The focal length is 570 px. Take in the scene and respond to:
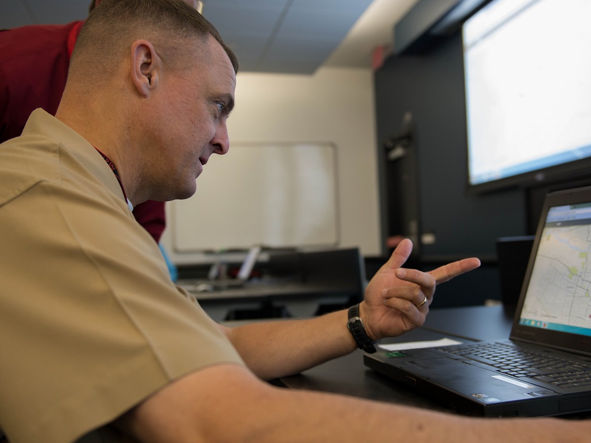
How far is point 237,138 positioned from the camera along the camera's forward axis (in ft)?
19.6

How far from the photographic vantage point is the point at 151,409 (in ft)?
1.61

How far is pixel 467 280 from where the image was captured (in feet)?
10.4

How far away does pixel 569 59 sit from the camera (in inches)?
107

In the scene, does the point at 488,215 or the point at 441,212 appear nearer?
the point at 488,215

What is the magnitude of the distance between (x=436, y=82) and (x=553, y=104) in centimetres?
180

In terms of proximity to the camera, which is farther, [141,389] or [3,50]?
[3,50]

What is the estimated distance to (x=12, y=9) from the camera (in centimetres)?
374

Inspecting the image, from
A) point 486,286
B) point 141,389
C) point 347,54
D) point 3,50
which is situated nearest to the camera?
point 141,389

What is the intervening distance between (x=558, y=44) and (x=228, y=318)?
7.27 ft

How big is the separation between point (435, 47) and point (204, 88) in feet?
13.4

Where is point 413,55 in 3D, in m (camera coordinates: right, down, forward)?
(1.00, -1.41, 4.78)

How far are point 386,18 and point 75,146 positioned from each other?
4.64 m

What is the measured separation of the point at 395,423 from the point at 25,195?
397 millimetres

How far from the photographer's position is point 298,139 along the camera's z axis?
239 inches

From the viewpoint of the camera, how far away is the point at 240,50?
4896 millimetres

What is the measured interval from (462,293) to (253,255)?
158cm

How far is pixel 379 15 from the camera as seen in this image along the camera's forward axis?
484cm

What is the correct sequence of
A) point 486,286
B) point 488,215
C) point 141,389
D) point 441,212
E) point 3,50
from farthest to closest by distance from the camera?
point 441,212 > point 488,215 > point 486,286 > point 3,50 > point 141,389

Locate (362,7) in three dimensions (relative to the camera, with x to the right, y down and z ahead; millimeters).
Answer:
(479, -1529, 4062)

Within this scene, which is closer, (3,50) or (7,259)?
(7,259)

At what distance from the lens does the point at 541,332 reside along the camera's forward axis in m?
0.94

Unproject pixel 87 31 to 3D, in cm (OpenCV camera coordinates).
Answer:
(-32, -30, 92)
